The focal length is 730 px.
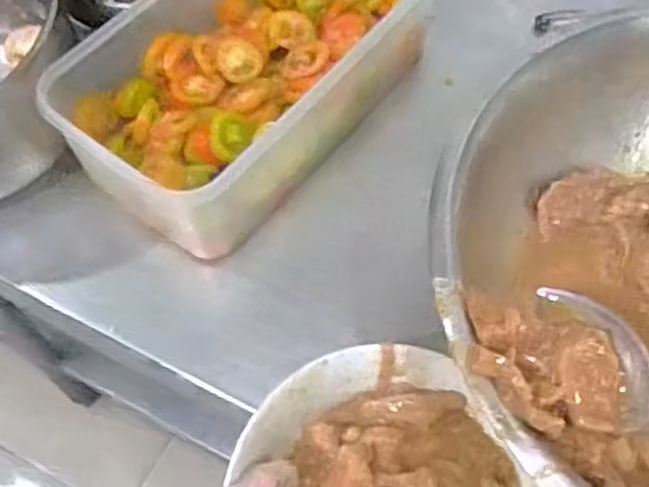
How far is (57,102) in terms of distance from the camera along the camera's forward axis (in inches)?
20.32

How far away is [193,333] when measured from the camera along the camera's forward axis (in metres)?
0.546

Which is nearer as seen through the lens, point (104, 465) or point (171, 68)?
point (171, 68)

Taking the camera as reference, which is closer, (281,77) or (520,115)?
(520,115)

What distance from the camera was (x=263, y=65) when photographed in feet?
1.981

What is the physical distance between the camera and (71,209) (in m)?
0.597

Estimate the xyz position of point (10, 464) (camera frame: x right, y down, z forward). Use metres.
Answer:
(-0.606, 0.425, 1.487)

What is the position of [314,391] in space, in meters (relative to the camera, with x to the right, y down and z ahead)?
(-0.005, 0.081, 0.410)

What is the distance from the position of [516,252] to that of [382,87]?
0.197 meters

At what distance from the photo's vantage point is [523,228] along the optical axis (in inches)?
19.55

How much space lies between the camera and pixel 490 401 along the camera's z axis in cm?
34.8

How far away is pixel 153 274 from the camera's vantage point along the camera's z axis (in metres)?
0.537

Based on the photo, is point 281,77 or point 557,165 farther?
point 281,77

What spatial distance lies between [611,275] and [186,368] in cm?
30.6

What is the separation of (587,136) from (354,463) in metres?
0.297

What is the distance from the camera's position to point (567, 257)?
1.613 ft

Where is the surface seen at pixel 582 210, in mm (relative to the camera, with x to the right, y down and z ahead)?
(183, -23, 511)

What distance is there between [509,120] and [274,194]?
7.09 inches

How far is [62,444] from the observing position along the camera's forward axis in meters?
1.500

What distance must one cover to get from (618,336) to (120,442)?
51.38 inches

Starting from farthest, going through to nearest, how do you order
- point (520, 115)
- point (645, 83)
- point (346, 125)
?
point (346, 125) → point (645, 83) → point (520, 115)

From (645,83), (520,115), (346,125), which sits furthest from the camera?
(346,125)

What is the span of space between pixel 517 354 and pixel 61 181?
384 millimetres
